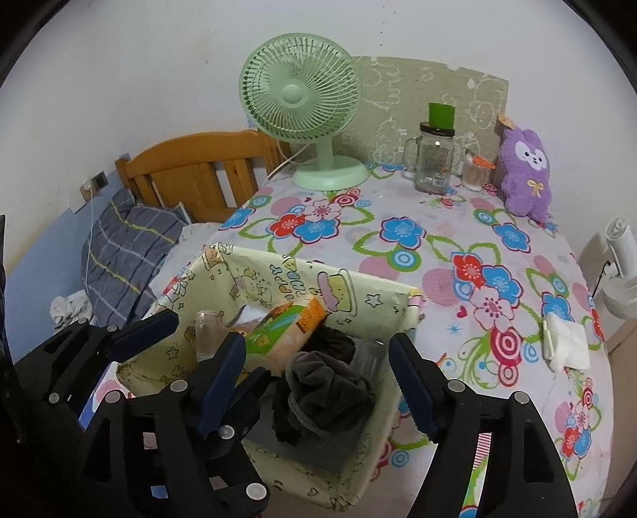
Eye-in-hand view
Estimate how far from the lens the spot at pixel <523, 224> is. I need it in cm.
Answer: 35.9 cm
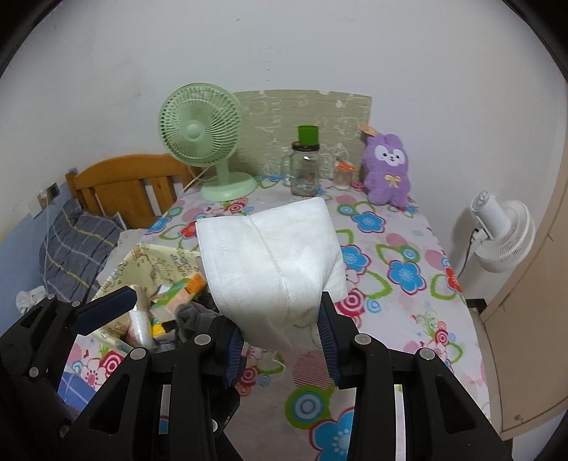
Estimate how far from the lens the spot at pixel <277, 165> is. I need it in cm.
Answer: 68.3 cm
